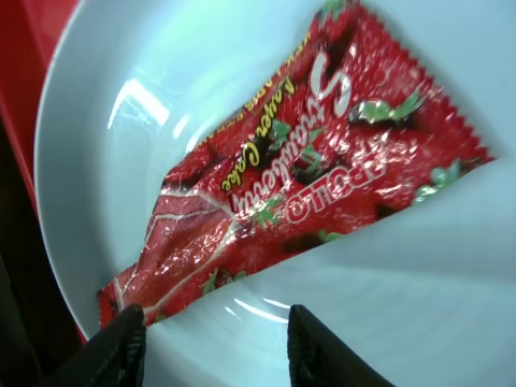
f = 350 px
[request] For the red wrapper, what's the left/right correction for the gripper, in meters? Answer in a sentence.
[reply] The side offset from the fingertips to the red wrapper works out to 0.037 metres to the right.
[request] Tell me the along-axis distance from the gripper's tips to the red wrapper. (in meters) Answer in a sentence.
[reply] In the pointing direction, the distance still to close between the jaws and the red wrapper is 0.022 metres.
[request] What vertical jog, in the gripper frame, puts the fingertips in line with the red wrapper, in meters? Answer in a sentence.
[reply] From the hand camera's perspective, the red wrapper is offset from the gripper centerline by 0.044 metres up.
